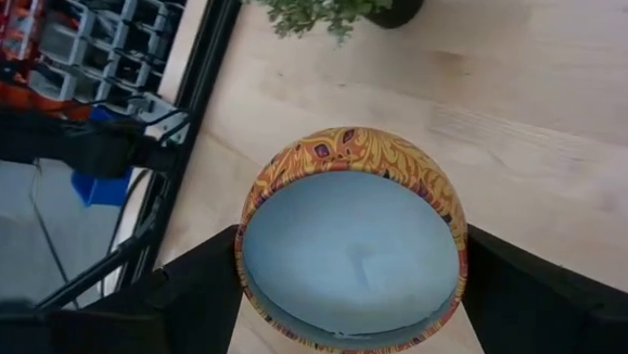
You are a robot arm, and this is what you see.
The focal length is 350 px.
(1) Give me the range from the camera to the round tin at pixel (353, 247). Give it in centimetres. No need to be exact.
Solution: 9 cm
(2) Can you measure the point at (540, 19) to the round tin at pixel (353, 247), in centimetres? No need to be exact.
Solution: 31 cm
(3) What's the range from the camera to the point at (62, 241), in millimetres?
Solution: 3112 mm
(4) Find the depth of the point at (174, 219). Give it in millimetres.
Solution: 614 mm
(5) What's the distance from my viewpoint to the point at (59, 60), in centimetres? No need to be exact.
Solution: 174 cm
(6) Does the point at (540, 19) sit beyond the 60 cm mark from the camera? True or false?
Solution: false
